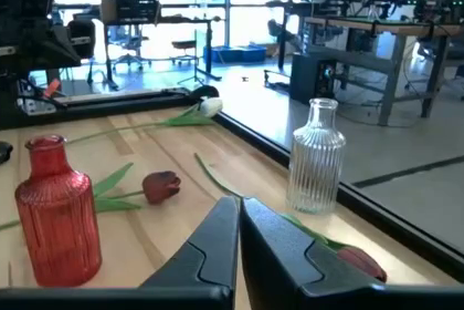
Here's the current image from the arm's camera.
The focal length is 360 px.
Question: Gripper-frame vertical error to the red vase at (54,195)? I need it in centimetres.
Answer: down 7.1 cm

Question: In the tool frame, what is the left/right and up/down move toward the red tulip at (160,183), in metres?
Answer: left 0.070 m / down 0.123 m

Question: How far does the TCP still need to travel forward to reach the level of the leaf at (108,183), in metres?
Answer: approx. 0.302 m

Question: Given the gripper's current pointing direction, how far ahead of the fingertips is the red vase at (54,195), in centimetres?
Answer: approx. 15.0 cm

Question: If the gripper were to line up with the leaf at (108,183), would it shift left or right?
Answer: left

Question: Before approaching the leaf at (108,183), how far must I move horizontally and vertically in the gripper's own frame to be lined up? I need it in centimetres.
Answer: left 13.6 cm / down 13.3 cm

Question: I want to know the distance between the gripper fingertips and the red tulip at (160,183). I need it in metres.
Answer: approx. 0.316 m

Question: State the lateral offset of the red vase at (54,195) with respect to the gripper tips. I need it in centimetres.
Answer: left 13.1 cm

